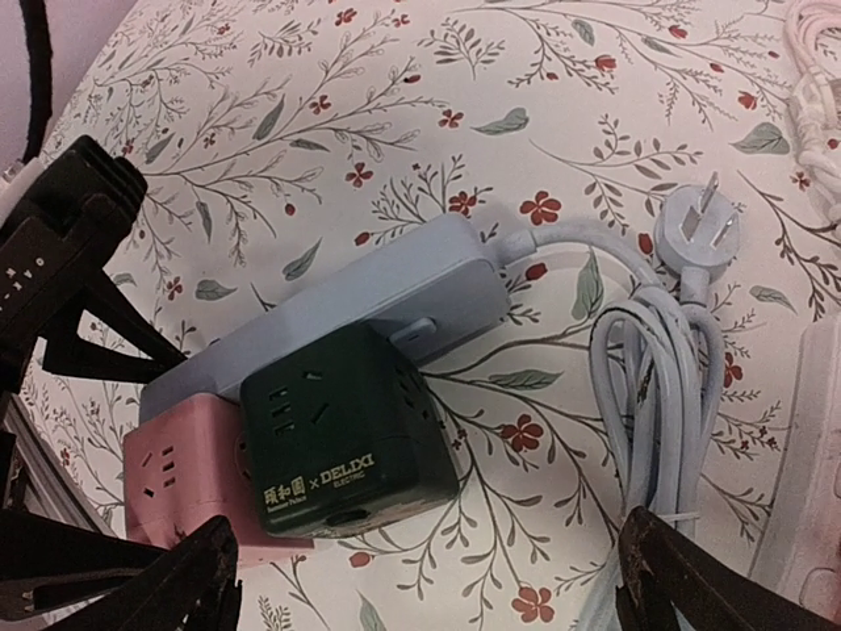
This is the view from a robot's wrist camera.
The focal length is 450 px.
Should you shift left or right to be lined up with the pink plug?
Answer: Left, I think.
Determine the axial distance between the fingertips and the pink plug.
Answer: 3.8 centimeters or so.
